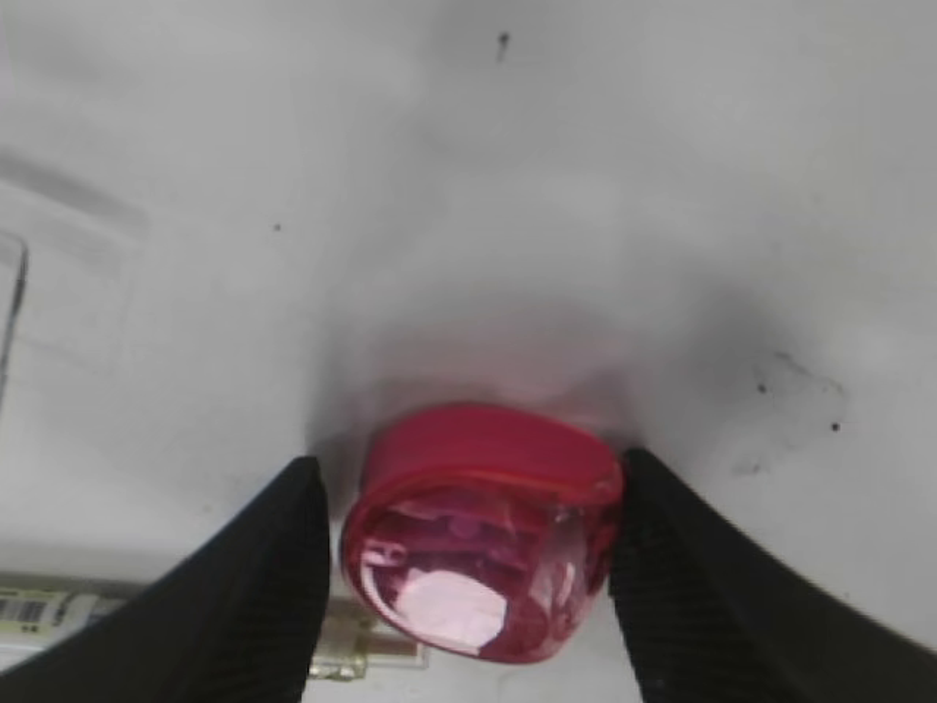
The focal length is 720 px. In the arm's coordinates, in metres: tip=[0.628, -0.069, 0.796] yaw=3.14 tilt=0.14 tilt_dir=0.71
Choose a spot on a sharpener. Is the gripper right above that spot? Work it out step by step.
Sharpener: pixel (476, 535)
Going straight down, the gripper lands at: (464, 474)
Error right in the image ~ 0.003 m
Error up in the image ~ 0.004 m
Image right, in the arm's axes = (cos(yaw), sin(yaw)) = (cos(3.14), sin(3.14)) = (-1.000, 0.002)
Image up, in the arm's axes = (-sin(yaw), cos(yaw)) = (-0.002, -1.000)
Move = error right * image right + error up * image up = 0.003 * (-1.000, 0.002) + 0.004 * (-0.002, -1.000) = (-0.003, -0.004) m
Goal = tip + move = (0.628, -0.069) + (-0.003, -0.004) = (0.625, -0.073) m
Distance to move = sqrt((-0.003)**2 + (-0.004)**2) = 0.005 m
Lined up (within 0.02 m)? 0.005 < 0.02, so yes
